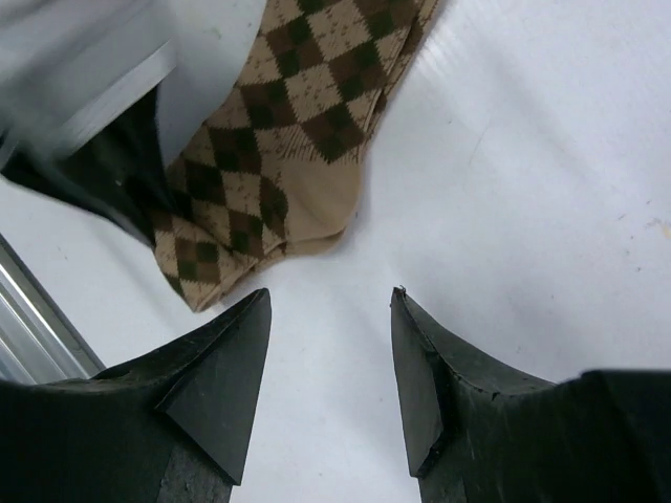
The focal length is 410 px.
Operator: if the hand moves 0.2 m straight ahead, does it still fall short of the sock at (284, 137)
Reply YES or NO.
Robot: NO
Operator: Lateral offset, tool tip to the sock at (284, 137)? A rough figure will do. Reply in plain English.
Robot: Measured sideways from the fingers, the position of the sock at (284, 137) is 3 cm left.
